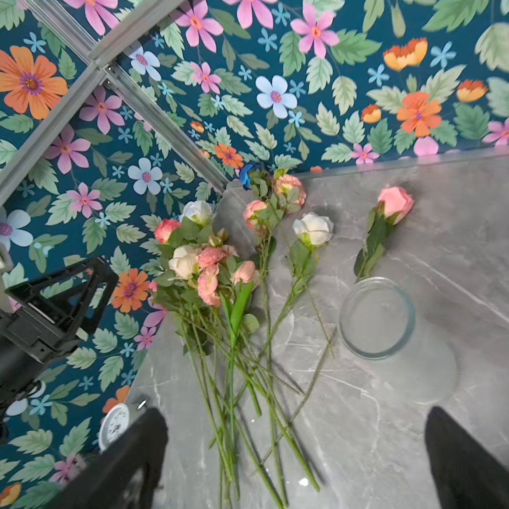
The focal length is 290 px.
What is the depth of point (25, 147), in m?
0.560
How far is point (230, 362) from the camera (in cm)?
52.0
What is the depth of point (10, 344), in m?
0.282
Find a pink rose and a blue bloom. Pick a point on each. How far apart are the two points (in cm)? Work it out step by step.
Pink rose: at (396, 199), depth ≈ 48.6 cm
Blue bloom: at (443, 55), depth ≈ 40.9 cm
Offset across the image ≈ 17.7 cm
Depth offset = 48.6 - 40.9 = 7.7 cm
Straight-line distance = sqrt(offset across the image^2 + depth offset^2) = sqrt(17.7^2 + 7.7^2) = 19.3 cm
